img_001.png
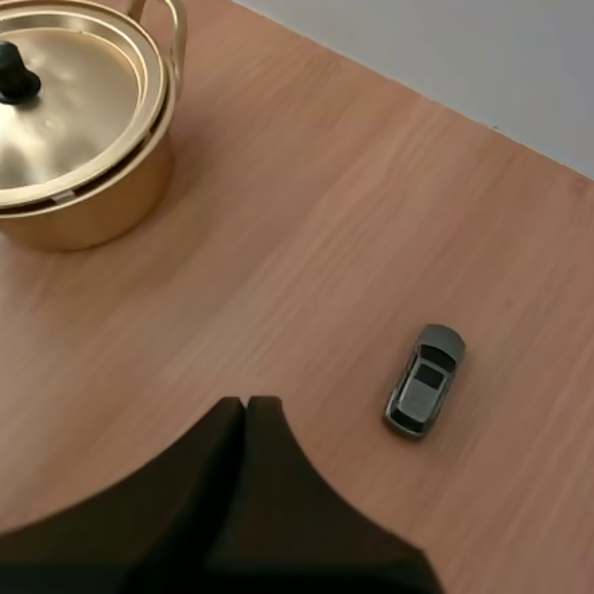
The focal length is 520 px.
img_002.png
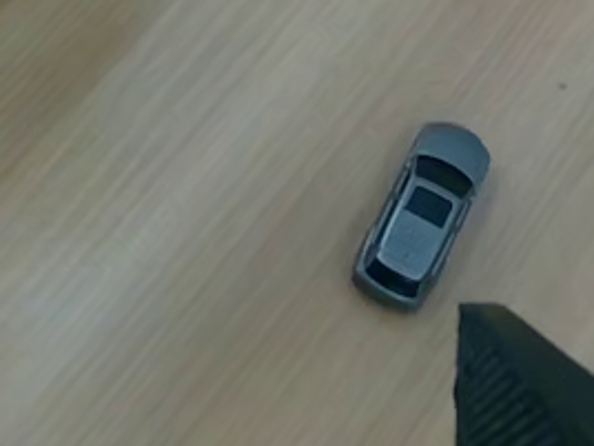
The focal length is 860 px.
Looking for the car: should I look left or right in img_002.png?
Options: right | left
right
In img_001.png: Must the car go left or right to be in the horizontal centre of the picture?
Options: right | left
left
